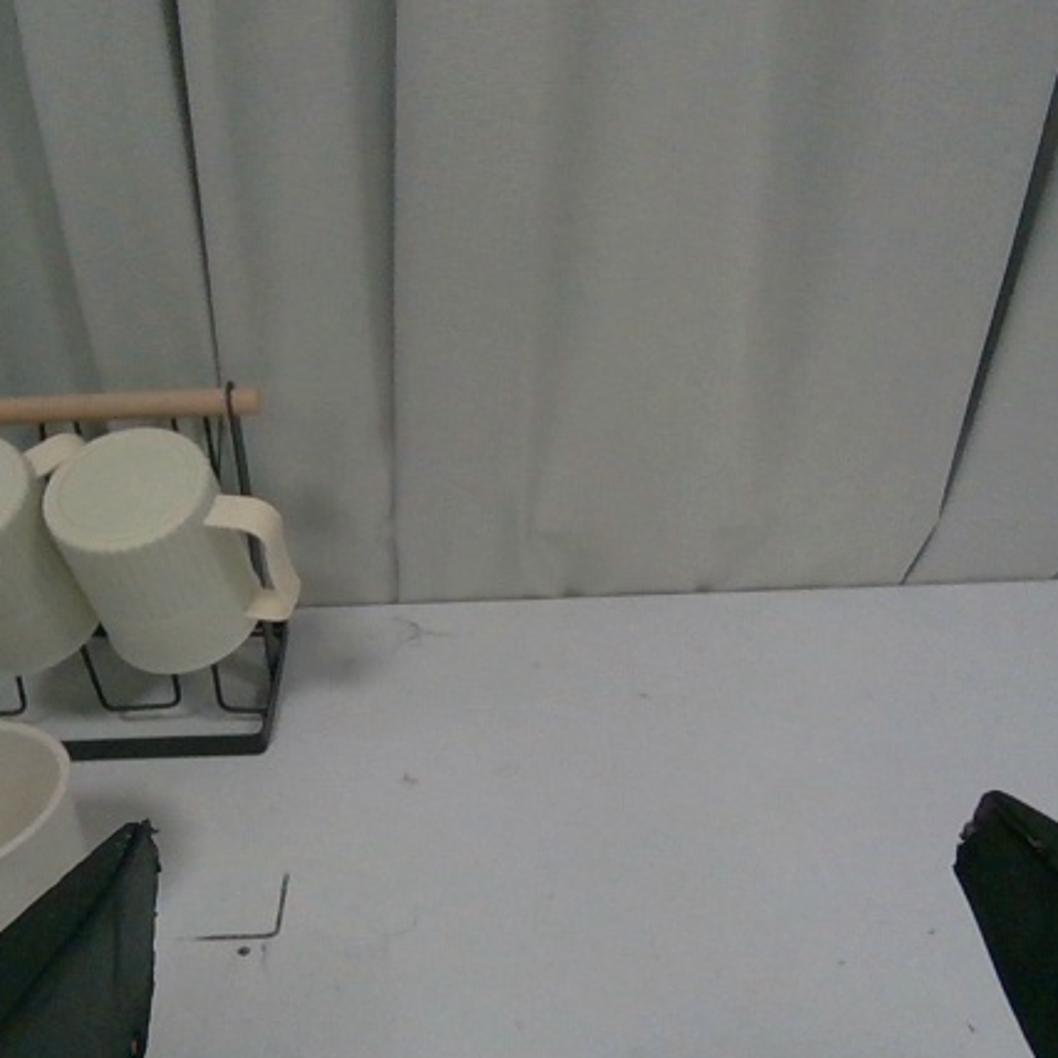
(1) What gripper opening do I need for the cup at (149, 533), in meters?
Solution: about 0.086 m
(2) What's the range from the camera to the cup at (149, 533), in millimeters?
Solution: about 422 mm
